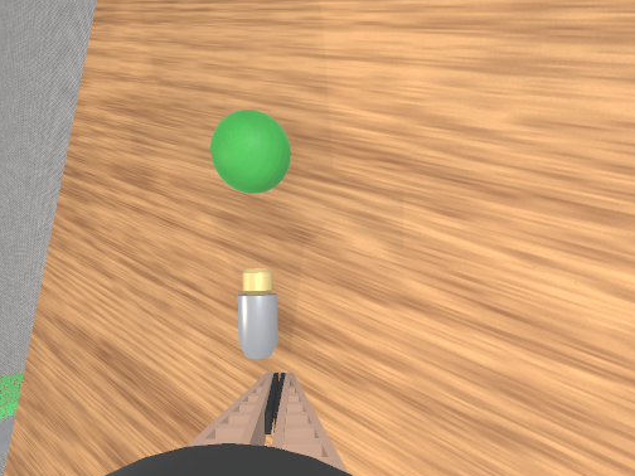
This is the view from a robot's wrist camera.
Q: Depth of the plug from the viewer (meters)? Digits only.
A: 0.155
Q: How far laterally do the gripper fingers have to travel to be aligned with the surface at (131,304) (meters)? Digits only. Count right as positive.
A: -0.114
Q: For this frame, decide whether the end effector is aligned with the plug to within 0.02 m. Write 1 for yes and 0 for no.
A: 0
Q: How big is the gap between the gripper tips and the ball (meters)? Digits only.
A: 0.109
